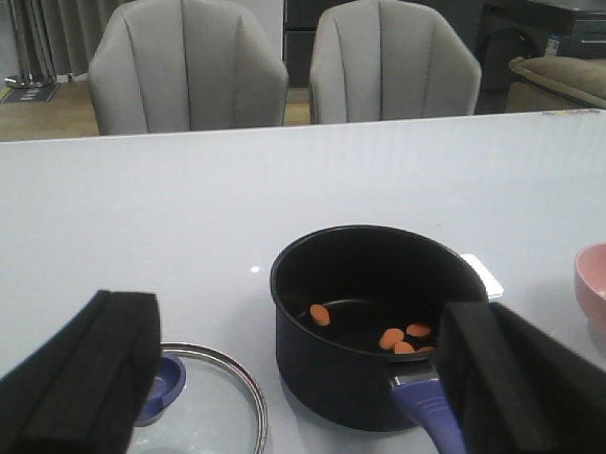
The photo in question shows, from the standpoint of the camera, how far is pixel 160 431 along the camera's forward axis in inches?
15.49

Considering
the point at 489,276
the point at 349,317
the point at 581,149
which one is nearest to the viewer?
the point at 349,317

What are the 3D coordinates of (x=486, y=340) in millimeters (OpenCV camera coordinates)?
(33, 21, 94)

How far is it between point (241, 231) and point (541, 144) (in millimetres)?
593

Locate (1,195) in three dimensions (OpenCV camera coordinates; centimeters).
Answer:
(-40.3, -4.2, 69.0)

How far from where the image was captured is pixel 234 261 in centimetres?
57.9

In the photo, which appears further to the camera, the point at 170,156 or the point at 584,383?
the point at 170,156

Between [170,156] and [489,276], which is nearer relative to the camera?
[489,276]

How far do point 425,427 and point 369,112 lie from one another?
3.945 feet

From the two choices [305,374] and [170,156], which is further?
[170,156]

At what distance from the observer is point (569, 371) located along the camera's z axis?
0.079 meters

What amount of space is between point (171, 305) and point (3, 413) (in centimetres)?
45.3

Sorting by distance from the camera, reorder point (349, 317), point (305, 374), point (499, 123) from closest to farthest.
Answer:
point (305, 374) → point (349, 317) → point (499, 123)

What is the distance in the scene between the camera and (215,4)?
1298 millimetres

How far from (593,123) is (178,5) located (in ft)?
3.260

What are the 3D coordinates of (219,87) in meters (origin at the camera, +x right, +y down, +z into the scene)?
(-0.216, -0.364, 1.322)

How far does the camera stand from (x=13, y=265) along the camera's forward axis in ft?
1.839

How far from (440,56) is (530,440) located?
1.414 m

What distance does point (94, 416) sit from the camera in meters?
0.074

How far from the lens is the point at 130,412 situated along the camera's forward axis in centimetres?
9.0

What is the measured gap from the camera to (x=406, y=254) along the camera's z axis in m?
0.468

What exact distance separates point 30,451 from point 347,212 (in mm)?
623

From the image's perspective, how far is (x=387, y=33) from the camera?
4.519ft
